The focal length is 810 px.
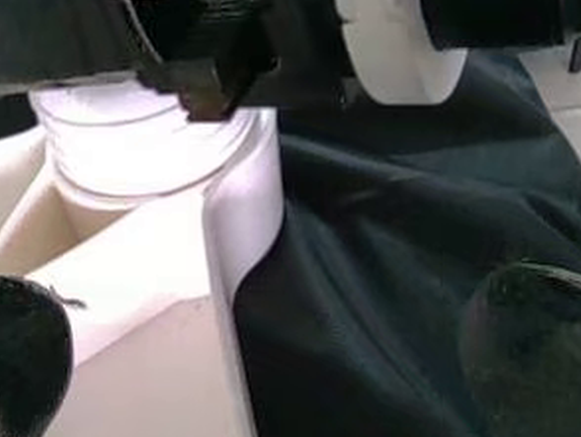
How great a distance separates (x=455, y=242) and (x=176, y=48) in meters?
0.110

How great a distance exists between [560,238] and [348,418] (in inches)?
2.82

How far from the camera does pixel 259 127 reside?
184mm

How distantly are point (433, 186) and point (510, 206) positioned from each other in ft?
0.064

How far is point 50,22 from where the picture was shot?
0.412 ft

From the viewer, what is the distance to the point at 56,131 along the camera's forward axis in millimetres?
172

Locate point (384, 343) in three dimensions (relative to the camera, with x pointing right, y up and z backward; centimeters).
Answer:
(2.2, -2.9, -18.9)

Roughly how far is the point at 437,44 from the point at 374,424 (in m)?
0.093

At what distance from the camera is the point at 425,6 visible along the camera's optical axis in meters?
0.107

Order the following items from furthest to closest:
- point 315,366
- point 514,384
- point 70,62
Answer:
1. point 315,366
2. point 70,62
3. point 514,384

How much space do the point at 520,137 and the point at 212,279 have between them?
0.330 feet

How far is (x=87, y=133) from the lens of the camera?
0.167 m

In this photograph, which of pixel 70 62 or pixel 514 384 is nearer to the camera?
pixel 514 384

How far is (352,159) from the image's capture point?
0.736 feet

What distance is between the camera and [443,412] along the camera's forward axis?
178 mm

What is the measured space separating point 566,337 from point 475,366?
0.023m

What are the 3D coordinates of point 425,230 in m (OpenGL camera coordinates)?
(0.034, -0.003, -0.209)

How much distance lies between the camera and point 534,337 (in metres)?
0.087

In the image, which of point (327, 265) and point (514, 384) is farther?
point (327, 265)

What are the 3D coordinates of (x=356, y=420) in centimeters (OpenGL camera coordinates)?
(1.4, -4.4, -17.7)

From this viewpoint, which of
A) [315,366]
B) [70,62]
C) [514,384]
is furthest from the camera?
[315,366]

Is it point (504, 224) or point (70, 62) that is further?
point (504, 224)

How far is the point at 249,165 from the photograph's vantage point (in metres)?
0.184
